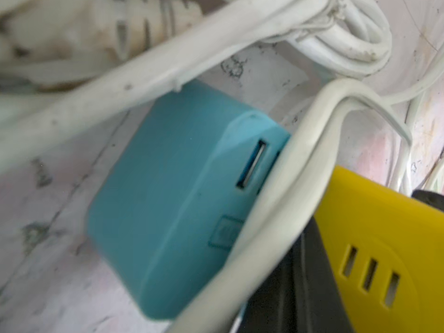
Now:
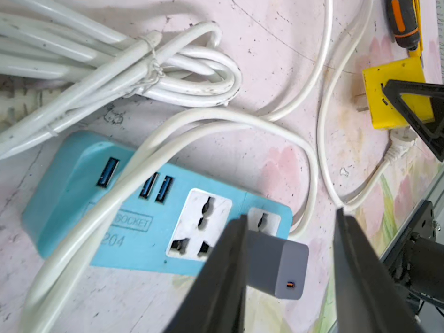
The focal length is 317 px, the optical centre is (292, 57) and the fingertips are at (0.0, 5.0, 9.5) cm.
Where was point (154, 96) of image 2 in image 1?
[307, 48]
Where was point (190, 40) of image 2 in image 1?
out of view
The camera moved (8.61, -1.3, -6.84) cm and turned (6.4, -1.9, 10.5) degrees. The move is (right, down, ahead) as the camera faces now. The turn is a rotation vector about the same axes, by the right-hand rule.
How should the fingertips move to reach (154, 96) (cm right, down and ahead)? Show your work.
In image 1: (307, 48)
Lens distortion: small
Without the rotation = (307, 48) rotated by (-6.4, 1.9, -10.5) degrees = (319, 80)
Disparity in x = 319 - 154 = 165 px
Pixels from centre = 319 - 292 = 27 px
Depth = (focal length * move right - pixels from centre * move ahead) / disparity = (317 * 8.61 - 27 * (-6.84)) / 165 = (2729.37 - (-184.68)) / 165 = 2914.05 / 165 = 17.7 cm
Right of the camera ≈ -7.7 cm
Down from the camera ≈ 2.0 cm
From the fingertips = (right, down, depth) - fingertips = (-7.7, 2.0, 17.7) - (0.0, 5.0, 9.5) = (-7.7, -3.0, 8.2) cm
Would closing now pinch that exact spot? no
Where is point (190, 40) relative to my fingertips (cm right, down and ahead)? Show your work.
In image 1: out of view, so can't triangulate
Depth ≈ 18.5 cm
Right of the camera = (x - centre x) * depth / focal length = (190 - 292) * 18.5 / 317 = -6.0 cm
Down from the camera = (y - centre y) * depth / focal length = (40 - 57) * 18.5 / 317 = -1.0 cm
From the fingertips = (right, down, depth) - fingertips = (-6.0, -1.0, 18.5) - (0.0, 5.0, 9.5) = (-6.0, -6.0, 9.0) cm
Would closing now pinch that exact spot? no
